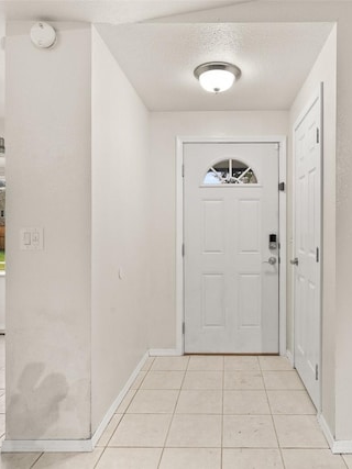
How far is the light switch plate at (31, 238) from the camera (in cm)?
204.5
